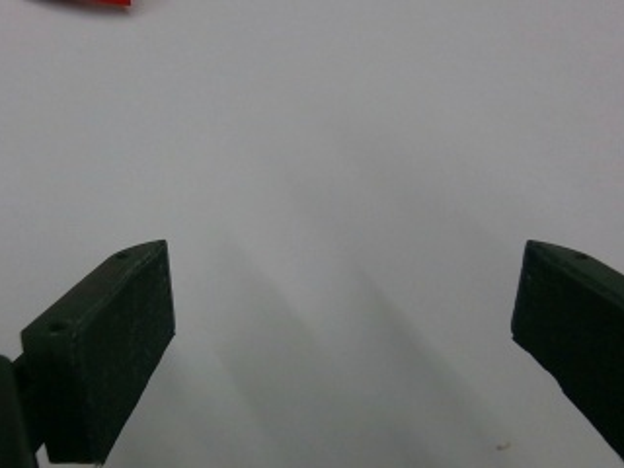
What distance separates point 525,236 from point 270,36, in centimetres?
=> 13.8
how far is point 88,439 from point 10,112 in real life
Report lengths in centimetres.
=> 13.6
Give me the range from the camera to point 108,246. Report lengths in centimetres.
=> 13.1
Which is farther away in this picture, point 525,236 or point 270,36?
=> point 270,36
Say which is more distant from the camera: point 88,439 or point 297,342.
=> point 297,342
